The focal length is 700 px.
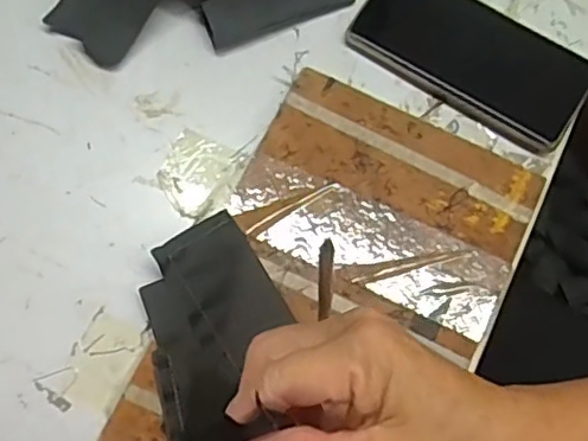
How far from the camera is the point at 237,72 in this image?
0.474 metres

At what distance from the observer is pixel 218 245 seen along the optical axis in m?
0.425

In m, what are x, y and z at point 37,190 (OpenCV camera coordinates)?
(-0.166, -0.020, 0.455)

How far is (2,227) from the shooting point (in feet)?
1.467

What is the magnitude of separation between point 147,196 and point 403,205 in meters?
0.165

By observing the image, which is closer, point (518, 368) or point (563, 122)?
point (563, 122)

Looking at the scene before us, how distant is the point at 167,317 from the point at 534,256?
0.637 m

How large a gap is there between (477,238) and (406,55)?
0.138 m

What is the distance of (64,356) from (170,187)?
0.403 feet

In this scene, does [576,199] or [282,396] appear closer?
[282,396]

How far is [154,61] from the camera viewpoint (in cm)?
47.9

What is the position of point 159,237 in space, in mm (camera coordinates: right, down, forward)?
(-85, 11, 445)

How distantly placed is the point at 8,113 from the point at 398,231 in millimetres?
270

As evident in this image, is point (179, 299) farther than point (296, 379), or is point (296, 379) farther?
point (179, 299)

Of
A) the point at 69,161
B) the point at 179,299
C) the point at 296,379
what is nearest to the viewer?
the point at 296,379

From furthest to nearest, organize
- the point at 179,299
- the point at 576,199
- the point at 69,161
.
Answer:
1. the point at 576,199
2. the point at 69,161
3. the point at 179,299

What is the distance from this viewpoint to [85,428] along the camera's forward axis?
416 mm

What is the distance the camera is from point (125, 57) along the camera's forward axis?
1.571 feet

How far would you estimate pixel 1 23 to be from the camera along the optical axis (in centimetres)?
48.5

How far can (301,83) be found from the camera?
18.16 inches

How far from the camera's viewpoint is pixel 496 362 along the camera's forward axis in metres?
0.605

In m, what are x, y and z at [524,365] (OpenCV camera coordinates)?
(0.197, 0.124, 0.591)

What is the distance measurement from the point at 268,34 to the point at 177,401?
25.3 cm
